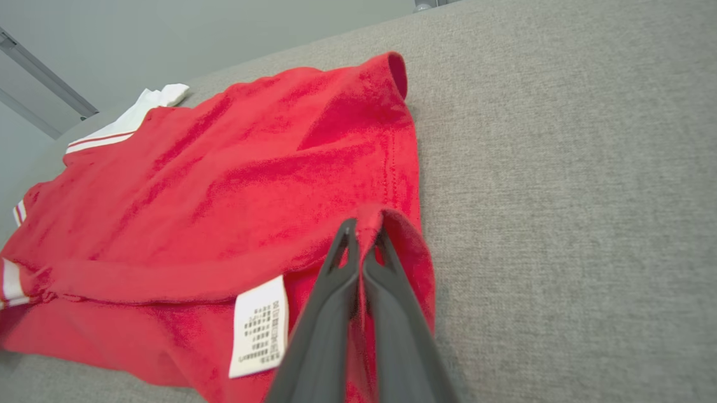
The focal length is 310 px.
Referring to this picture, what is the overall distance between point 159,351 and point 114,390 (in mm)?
52

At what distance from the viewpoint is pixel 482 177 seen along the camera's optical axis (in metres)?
0.151

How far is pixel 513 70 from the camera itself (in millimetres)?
188

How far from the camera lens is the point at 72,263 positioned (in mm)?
204

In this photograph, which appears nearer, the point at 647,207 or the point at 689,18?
the point at 647,207

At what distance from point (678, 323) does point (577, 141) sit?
8.2 cm

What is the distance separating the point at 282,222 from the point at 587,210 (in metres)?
0.137

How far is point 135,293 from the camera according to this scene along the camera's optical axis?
16.1cm

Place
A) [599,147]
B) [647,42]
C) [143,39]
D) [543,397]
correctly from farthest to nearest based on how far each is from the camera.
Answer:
1. [143,39]
2. [647,42]
3. [599,147]
4. [543,397]

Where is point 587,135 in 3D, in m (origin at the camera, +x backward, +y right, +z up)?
(-0.146, 0.107, 0.031)

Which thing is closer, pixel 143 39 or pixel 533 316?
pixel 533 316

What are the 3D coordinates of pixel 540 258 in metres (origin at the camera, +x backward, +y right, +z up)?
(-0.122, 0.071, -0.022)

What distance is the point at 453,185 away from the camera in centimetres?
15.4

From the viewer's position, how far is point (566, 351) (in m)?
0.104

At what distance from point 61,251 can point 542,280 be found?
1.070 ft

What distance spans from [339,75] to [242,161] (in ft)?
0.287

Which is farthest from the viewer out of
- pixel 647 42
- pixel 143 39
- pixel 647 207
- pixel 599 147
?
pixel 143 39

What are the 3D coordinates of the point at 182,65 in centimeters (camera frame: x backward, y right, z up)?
(-73.7, -42.5, 33.0)

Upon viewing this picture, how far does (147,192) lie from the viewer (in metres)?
0.226

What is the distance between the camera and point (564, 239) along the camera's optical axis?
0.123 metres

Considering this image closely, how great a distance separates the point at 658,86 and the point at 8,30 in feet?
3.999

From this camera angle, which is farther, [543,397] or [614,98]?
[614,98]

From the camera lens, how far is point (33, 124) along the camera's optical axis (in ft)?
2.522
